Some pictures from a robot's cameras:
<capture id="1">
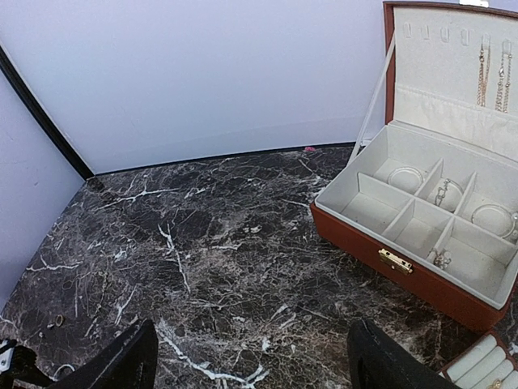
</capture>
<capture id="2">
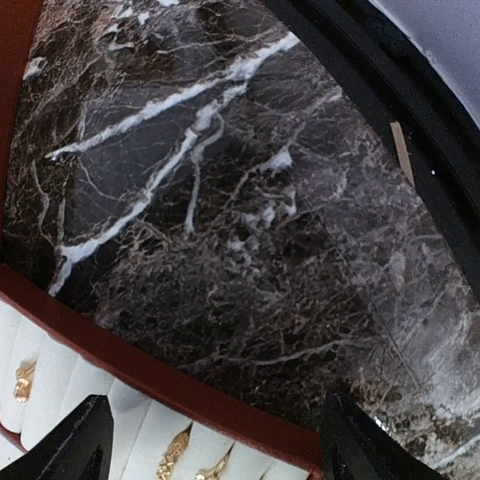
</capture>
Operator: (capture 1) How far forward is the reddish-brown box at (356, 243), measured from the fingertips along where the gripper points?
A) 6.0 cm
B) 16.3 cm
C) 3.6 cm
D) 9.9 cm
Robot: B
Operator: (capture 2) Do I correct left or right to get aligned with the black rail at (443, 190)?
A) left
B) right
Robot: B
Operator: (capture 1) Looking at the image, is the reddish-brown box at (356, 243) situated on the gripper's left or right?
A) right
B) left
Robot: A
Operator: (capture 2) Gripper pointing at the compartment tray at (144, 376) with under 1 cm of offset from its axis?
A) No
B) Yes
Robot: A
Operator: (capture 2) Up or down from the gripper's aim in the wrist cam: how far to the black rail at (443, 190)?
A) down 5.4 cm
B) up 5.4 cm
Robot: B
